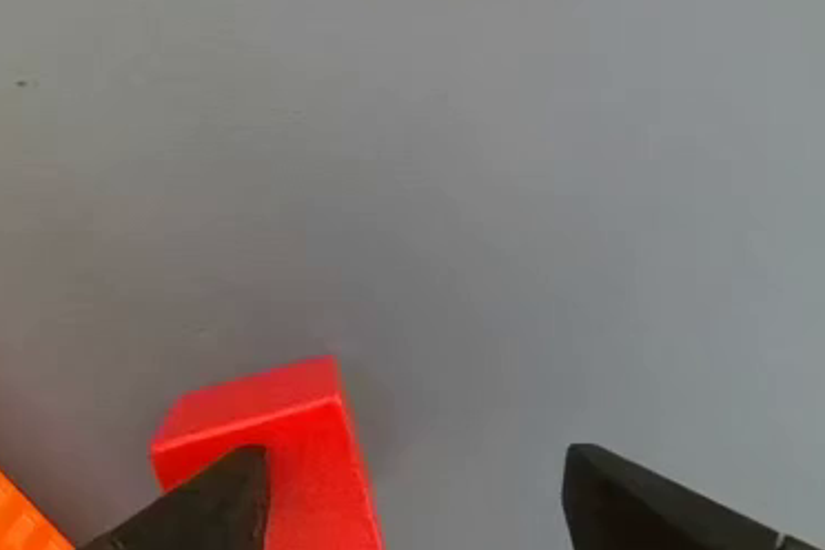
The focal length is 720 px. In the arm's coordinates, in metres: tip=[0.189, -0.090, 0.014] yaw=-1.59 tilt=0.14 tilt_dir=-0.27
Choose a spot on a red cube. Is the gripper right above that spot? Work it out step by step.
Red cube: at (278, 475)
Going straight down, the gripper lands at: (395, 424)
Gap right in the picture ≈ -0.021 m
Gap up in the picture ≈ 0.002 m
Picture right, in the arm's axes = (cos(yaw), sin(yaw)) = (cos(-1.59), sin(-1.59)) = (-0.019, -1.000)
Picture up, in the arm's axes = (-sin(yaw), cos(yaw)) = (1.000, -0.019)
Move = gap right × picture right + gap up × picture up = -0.021 × (-0.019, -1.000) + 0.002 × (1.000, -0.019) = (0.002, 0.021) m
New position = tip + move = (0.189, -0.090) + (0.002, 0.021) = (0.191, -0.069) m
Distance to move = √(0.002² + 0.021²) = 0.021 m
Lined up (within 0.02 m)? 0.021 ≥ 0.02, so no
